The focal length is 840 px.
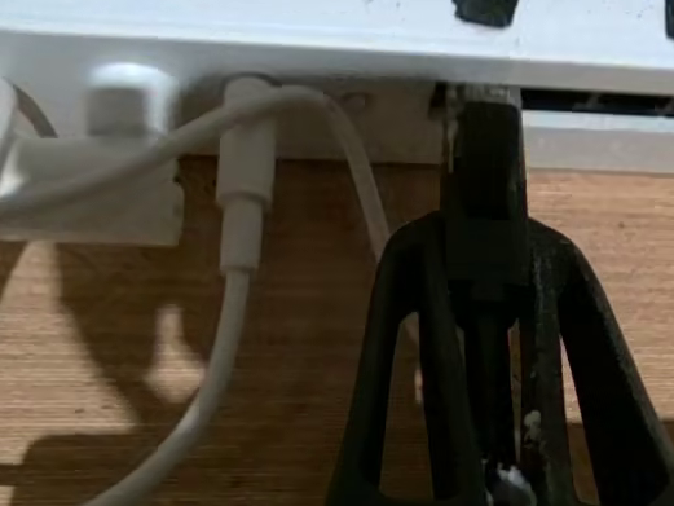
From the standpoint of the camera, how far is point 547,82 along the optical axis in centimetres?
11.9

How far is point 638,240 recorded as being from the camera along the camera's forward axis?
149 millimetres

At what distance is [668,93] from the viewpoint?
4.78 inches

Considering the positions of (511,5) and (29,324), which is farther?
(29,324)

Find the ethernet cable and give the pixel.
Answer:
(483, 105)

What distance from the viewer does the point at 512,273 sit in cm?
10.2

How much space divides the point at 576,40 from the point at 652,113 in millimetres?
24

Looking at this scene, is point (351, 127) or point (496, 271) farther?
point (351, 127)

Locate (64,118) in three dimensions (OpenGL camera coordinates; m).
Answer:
(-0.042, 0.021, -0.136)

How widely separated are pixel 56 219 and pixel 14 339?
0.031 meters

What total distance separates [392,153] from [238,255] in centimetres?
3.8

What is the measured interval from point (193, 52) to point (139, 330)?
1.79 inches

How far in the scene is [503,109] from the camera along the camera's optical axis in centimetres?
11.4

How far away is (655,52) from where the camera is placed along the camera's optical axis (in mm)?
115

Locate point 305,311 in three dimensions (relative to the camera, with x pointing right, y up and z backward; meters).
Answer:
(-0.005, -0.010, -0.140)

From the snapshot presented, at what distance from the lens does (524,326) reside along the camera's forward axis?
100mm

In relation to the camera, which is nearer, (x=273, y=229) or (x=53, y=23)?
(x=53, y=23)

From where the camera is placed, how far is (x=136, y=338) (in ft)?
0.445
